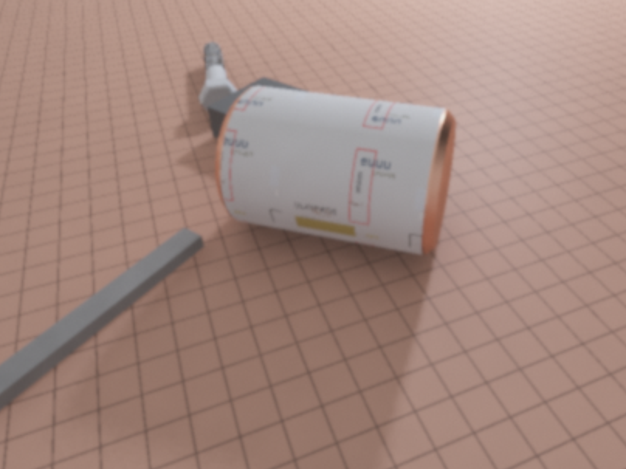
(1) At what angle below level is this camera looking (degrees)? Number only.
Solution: 42
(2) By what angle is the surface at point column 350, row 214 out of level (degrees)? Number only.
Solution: 89
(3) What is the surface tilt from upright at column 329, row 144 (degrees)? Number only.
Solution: 52
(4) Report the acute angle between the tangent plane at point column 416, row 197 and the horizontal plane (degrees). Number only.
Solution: 66
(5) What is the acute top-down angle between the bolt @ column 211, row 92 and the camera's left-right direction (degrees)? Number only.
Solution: 78
